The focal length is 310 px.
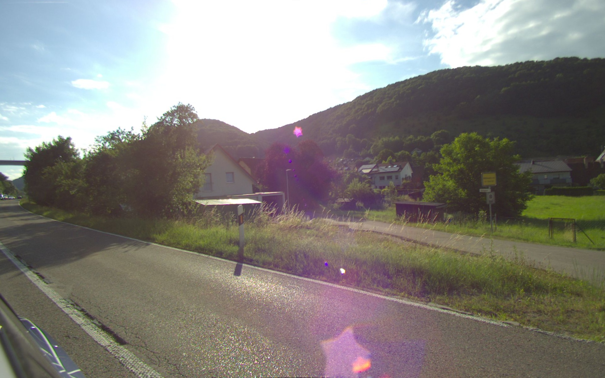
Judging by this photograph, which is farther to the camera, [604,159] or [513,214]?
[604,159]

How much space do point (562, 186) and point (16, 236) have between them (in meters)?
96.1

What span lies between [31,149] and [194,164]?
37.2 metres

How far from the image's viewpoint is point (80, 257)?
725cm

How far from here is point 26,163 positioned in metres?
39.4

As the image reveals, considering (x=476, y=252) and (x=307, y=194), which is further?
(x=307, y=194)

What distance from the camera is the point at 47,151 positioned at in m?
41.2

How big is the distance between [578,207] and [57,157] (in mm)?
68685

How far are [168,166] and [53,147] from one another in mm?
36946

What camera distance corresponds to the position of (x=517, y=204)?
101 feet

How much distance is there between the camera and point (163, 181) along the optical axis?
50.4 feet

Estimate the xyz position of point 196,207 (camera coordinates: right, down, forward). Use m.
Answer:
(-4.28, 0.81, 13.25)

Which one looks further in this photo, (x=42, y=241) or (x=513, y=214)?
(x=513, y=214)

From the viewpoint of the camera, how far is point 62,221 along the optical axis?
1761 centimetres

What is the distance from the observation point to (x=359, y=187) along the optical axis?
50.0m

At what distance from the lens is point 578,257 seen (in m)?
8.67

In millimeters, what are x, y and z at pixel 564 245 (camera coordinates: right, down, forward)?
(10009, 2118, 11801)

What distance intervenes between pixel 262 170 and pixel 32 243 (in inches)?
1531

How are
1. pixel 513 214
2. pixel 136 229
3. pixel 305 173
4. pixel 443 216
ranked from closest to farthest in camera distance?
pixel 136 229 → pixel 443 216 → pixel 513 214 → pixel 305 173

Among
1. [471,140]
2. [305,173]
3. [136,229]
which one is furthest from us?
[305,173]

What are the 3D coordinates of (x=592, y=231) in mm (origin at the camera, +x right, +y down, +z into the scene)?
(17783, 2521, 18967)

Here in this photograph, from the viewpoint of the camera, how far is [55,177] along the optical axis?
1379 inches

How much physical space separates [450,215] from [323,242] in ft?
66.3
